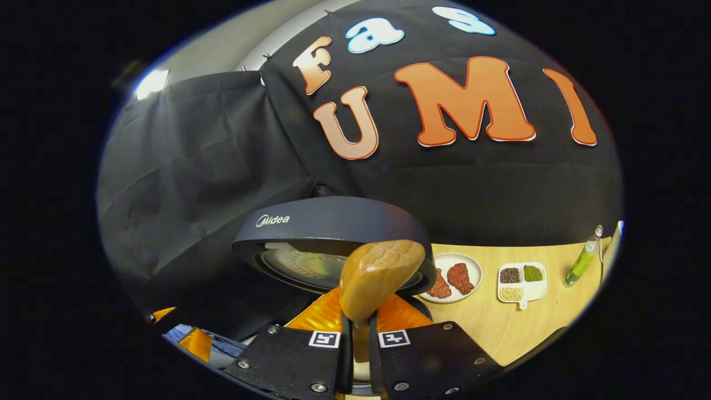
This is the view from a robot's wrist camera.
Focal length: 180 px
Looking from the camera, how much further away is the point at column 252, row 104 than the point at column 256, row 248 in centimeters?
Approximately 58.0 cm.

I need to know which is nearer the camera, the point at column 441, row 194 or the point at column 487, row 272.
The point at column 487, row 272.

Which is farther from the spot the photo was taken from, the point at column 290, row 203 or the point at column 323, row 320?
The point at column 290, row 203.

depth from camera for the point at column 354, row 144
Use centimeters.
Approximately 64.5 cm.

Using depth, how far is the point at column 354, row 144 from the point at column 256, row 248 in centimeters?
Approximately 60.3 cm.

